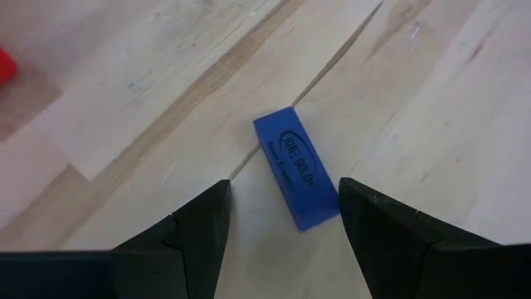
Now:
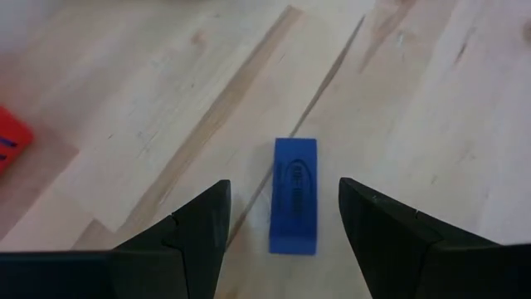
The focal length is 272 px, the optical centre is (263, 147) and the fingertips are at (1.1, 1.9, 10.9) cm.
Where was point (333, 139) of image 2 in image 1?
[330, 122]
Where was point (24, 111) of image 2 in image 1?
[11, 44]
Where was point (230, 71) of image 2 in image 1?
[235, 35]
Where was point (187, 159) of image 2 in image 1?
[176, 119]
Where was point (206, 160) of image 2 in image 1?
[196, 123]
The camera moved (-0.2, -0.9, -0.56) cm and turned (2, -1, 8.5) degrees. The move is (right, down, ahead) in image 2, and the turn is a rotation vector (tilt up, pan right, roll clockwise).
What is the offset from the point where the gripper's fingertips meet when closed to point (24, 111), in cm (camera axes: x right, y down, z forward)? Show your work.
Same point in image 1: (11, 44)
Lens distortion: small
With the camera's turn undone = (11, 44) rotated by (-2, 1, -8.5) degrees = (11, 93)
Disparity in y = 93 - 111 = -18 px
Pixels from centre = 93 - 147 = -54 px
Depth = (focal length * move down - pixels from centre * move ahead) / disparity = (272 * (-0.9) - (-54) * (-0.56)) / (-18) = (-244.8 - 30.24) / (-18) = -275.04 / (-18) = 15.3 cm
Right of the camera ~ -13.6 cm
Down from the camera ~ -2.0 cm
From the fingertips = (right, down, depth) - fingertips = (-13.6, -2.0, 15.3) - (1.1, 1.9, 10.9) = (-14.7, -3.9, 4.4) cm
Between the fingers? no
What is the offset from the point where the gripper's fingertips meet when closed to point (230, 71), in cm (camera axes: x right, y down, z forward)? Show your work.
Same point in image 1: (235, 35)
Lens distortion: small
With the camera's turn undone = (235, 35) rotated by (-2, 1, -8.5) degrees = (225, 51)
Disparity in y = 51 - 71 = -20 px
Pixels from centre = 51 - 147 = -96 px
Depth = (focal length * move down - pixels from centre * move ahead) / disparity = (272 * (-0.9) - (-96) * (-0.56)) / (-20) = (-244.8 - 53.76) / (-20) = -298.56 / (-20) = 14.9 cm
Right of the camera = (x - centre x) * depth / focal length = (230 - 263) * 14.9 / 272 = -1.8 cm
Down from the camera = (y - centre y) * depth / focal length = (71 - 147) * 14.9 / 272 = -4.2 cm
From the fingertips = (right, down, depth) - fingertips = (-1.8, -4.2, 14.9) - (1.1, 1.9, 10.9) = (-2.9, -6.1, 4.0) cm
Between the fingers? no
